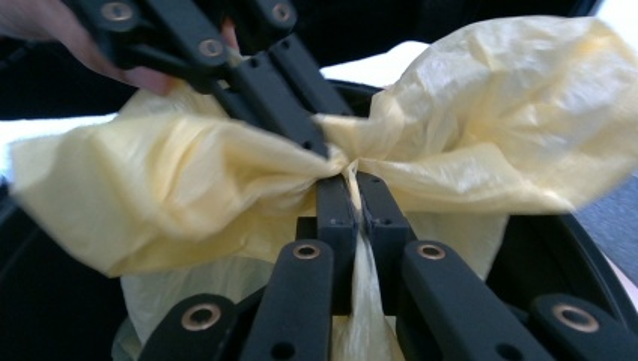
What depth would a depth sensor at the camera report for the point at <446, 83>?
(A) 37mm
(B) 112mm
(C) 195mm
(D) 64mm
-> B
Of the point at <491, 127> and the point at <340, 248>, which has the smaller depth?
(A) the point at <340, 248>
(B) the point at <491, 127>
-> A
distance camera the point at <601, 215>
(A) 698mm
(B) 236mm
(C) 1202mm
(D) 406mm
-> C
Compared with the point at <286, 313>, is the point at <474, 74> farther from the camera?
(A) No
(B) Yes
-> B
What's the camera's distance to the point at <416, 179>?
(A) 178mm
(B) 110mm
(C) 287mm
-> B
